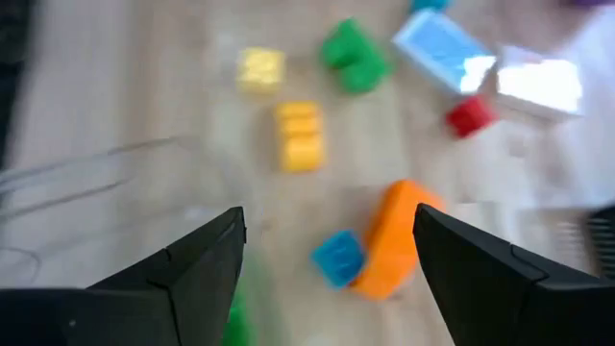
Query: Find the true width of the small blue brick located at [338, 258].
Result: 3.5 centimetres
Query: What is the distance between the camera and the small blue brick located at [338, 258]?
Result: 23.2 centimetres
